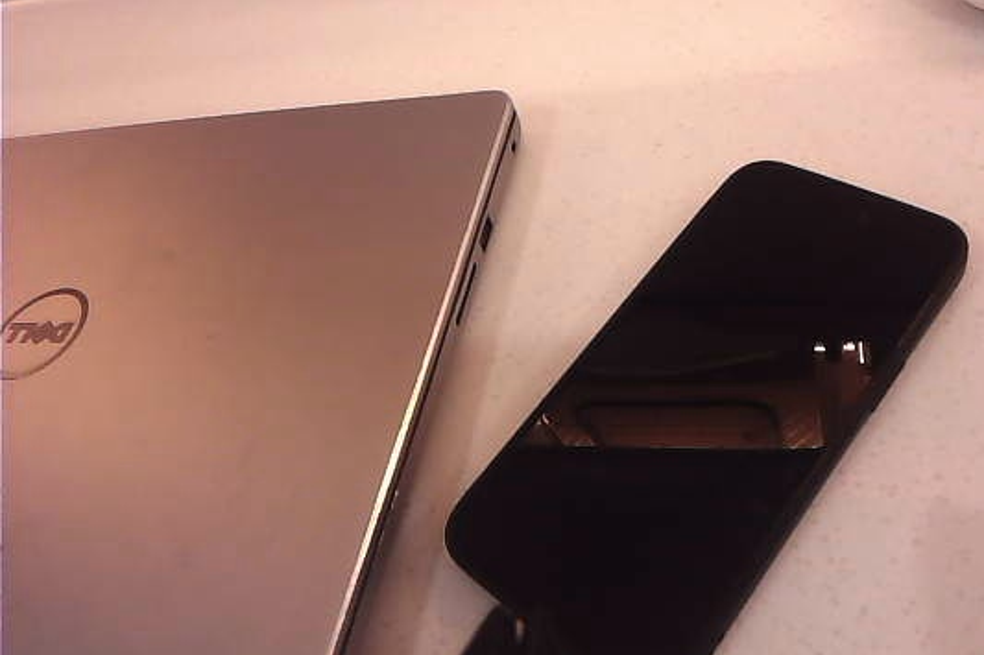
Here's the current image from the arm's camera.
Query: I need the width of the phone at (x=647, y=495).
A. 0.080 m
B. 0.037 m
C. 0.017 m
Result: A
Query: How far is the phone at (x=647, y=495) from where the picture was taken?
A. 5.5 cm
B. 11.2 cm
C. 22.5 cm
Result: C
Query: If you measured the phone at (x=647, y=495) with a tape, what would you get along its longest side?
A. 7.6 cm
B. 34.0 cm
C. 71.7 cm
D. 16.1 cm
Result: D
